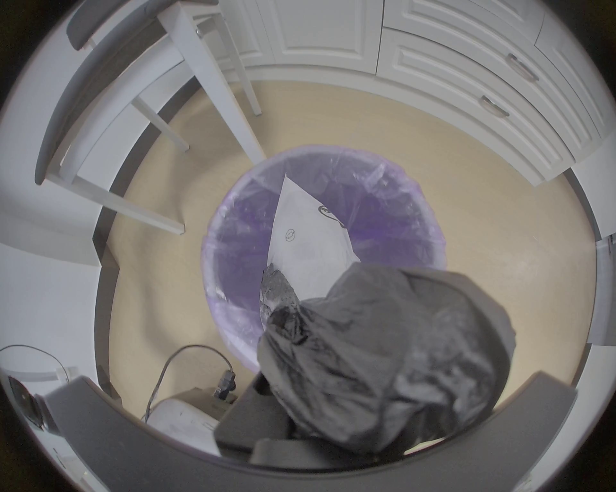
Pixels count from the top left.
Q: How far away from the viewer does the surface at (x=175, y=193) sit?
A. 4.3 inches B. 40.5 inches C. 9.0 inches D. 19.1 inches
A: D.
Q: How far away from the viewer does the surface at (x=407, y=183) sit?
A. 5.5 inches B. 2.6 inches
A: A.
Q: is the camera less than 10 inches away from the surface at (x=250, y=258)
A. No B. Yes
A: B.
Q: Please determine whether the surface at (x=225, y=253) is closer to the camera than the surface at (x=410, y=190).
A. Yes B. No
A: B.
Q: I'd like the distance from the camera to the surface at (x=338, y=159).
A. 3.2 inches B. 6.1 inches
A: B.
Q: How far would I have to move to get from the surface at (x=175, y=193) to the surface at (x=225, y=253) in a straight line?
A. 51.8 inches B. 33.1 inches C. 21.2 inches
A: C.
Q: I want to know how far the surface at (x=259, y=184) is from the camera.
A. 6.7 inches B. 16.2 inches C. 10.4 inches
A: A.
